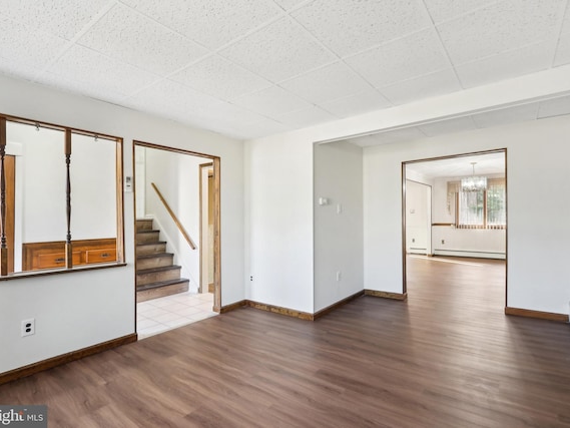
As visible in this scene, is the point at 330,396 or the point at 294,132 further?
the point at 294,132

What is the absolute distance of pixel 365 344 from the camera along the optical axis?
3092 millimetres

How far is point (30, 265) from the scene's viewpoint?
4155 millimetres

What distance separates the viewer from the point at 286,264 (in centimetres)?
414

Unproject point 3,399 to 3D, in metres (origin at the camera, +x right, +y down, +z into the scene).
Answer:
(-2.03, 1.34, 2.30)

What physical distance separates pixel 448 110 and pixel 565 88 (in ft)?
2.77

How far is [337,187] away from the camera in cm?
439

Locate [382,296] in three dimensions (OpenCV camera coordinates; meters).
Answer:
(1.57, 1.32, 4.85)

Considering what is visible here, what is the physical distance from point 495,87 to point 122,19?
114 inches

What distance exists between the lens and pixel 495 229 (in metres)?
8.49

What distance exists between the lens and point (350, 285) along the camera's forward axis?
4.66 meters

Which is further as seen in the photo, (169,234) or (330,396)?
(169,234)

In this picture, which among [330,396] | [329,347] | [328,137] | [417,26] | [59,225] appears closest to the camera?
[417,26]

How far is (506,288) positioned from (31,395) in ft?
16.5

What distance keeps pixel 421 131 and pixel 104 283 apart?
4233mm

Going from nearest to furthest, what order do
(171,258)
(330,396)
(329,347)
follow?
(330,396) < (329,347) < (171,258)

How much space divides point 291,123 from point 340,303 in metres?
2.59

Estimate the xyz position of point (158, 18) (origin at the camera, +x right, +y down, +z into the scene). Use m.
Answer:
(-0.73, -1.13, 1.80)

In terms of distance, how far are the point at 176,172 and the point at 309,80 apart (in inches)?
152

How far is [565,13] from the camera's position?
1.68 m

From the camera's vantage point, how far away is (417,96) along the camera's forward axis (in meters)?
2.91

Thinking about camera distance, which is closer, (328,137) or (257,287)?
(328,137)

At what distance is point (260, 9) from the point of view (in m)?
1.71
